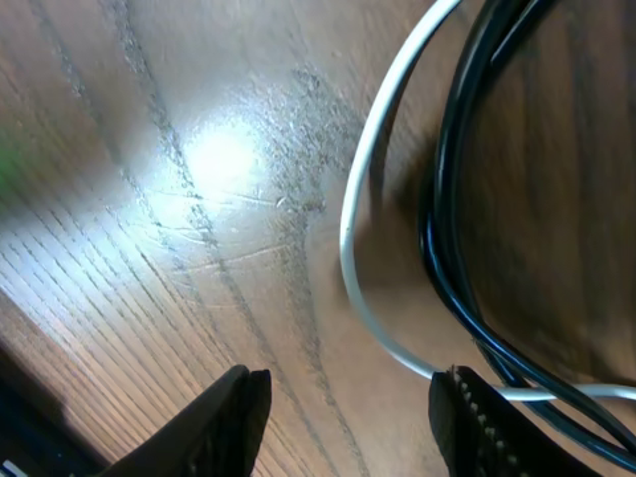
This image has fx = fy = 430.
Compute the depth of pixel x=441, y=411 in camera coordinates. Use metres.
0.095 m

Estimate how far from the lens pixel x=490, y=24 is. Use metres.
0.072 m

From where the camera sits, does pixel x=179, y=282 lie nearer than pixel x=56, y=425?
yes

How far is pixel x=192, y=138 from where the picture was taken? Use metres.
0.100 m

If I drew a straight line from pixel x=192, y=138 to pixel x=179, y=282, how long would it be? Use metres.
0.046 m

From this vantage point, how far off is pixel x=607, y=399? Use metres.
0.109 m

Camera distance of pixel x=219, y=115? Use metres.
0.095 m

